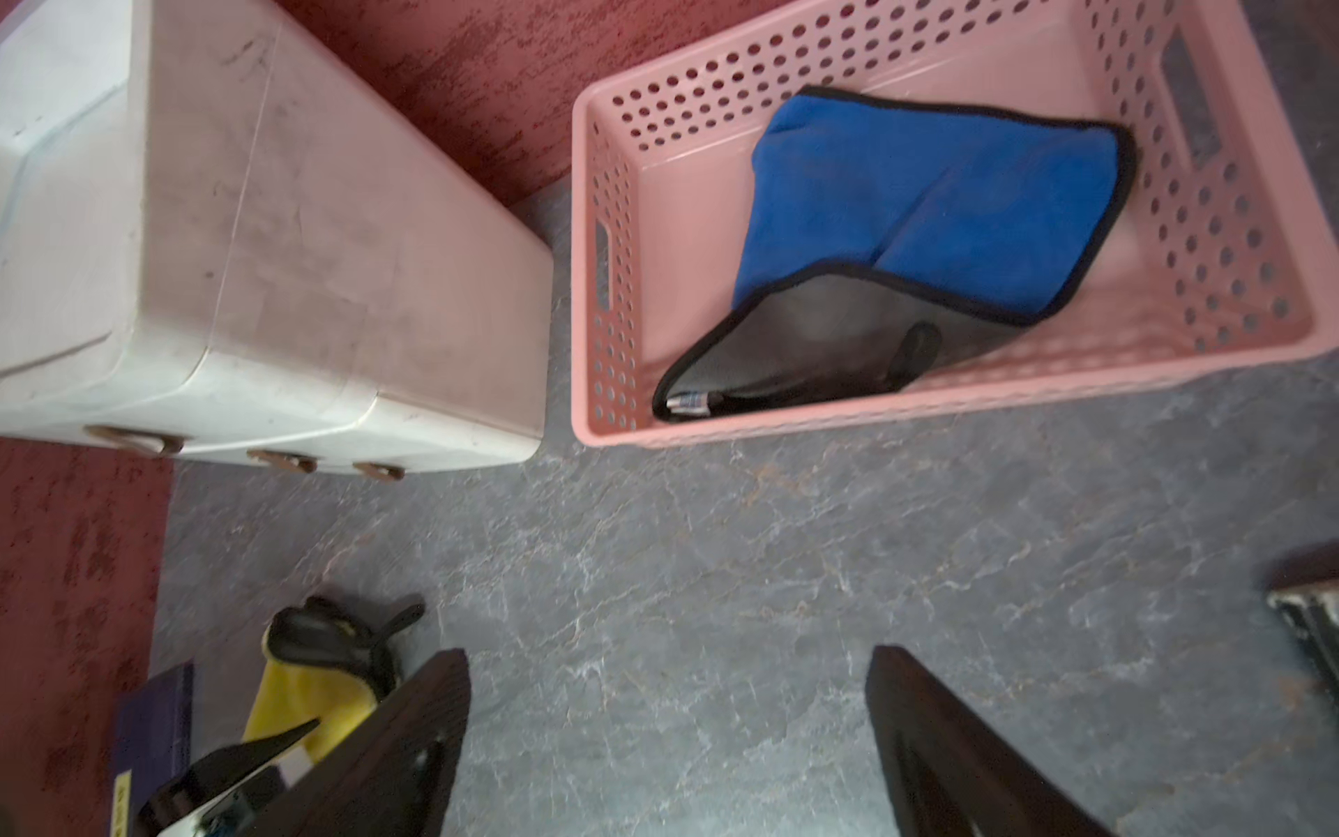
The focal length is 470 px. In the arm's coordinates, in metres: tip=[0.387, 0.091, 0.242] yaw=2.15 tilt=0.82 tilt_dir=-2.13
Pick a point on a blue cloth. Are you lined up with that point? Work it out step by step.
Blue cloth: pixel (927, 189)
Where the gripper would land, going straight down: (813, 594)
Offset right in the image ≈ 0.094 m
Offset up in the image ≈ 0.241 m
Image right, in the arm's axes = (cos(yaw), sin(yaw)) = (cos(2.15), sin(2.15)) = (-0.547, 0.837)
Image up, in the arm's axes = (-sin(yaw), cos(yaw)) = (-0.837, -0.547)
Move = offset right × image right + offset up × image up = 0.094 × (-0.547, 0.837) + 0.241 × (-0.837, -0.547) = (-0.253, -0.053) m
Target = tip + move = (0.387, 0.091) + (-0.253, -0.053) = (0.134, 0.038) m
Length of the move = √((-0.253)² + (-0.053)²) = 0.258 m
Lined up (within 0.02 m)? 0.258 ≥ 0.02, so no
